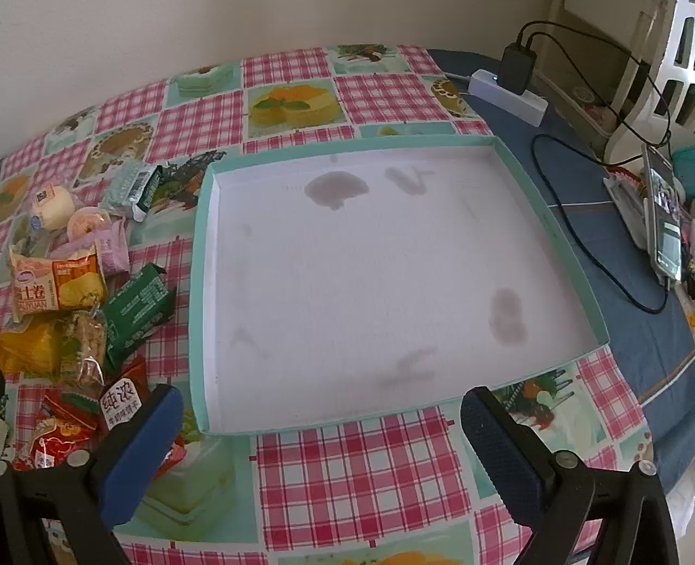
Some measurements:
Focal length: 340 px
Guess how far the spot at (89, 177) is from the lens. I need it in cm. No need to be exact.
32 centimeters.
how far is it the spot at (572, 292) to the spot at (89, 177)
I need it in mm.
545 millimeters.
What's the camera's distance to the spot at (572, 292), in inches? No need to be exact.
9 inches.
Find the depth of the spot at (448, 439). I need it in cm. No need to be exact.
19 centimeters.
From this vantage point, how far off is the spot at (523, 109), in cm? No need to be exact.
37 centimeters.
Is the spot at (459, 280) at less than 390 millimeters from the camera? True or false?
True.
